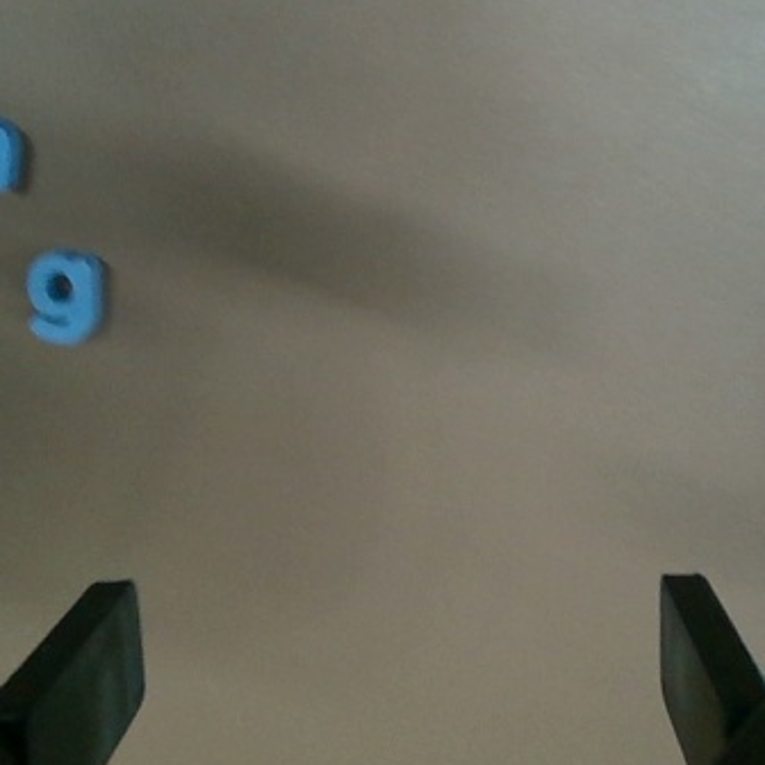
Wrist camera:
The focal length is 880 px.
Give the depth of the small blue letter near (69, 281) relative to the camera. (in centimetres)
31.9 cm
How broad is the small blue letter near (69, 281)? (in centimetres)
2.6 cm
